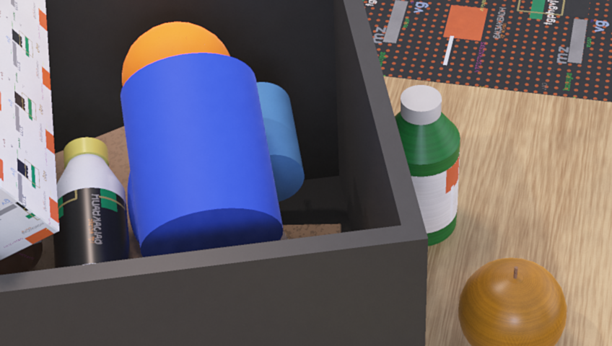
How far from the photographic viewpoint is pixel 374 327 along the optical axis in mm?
865

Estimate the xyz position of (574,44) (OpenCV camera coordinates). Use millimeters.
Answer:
(497, -238, 2647)

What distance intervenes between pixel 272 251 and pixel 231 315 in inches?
2.06

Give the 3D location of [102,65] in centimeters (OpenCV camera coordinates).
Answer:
(-15.1, -8.0, 106.4)

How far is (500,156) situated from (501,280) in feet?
0.705

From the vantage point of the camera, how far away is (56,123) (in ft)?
3.596

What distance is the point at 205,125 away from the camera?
86.5cm

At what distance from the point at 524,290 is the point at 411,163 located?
0.133 m

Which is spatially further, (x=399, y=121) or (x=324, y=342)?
(x=399, y=121)

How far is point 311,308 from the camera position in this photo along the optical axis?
0.846 metres

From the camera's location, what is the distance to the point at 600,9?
2.720 m

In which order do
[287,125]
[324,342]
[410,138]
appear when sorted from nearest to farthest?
[324,342], [287,125], [410,138]

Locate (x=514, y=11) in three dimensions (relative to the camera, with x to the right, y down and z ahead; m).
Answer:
(0.398, -0.307, 2.726)

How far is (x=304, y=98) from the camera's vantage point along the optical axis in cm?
111.2

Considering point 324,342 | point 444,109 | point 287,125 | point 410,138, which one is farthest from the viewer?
point 444,109

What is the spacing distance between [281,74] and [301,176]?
16.1cm

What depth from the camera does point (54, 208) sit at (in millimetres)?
839

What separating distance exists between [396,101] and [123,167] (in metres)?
0.320

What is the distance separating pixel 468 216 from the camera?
113.8 cm

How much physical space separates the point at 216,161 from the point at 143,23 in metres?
0.224

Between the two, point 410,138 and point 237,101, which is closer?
point 237,101

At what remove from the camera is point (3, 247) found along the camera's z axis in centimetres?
83.6
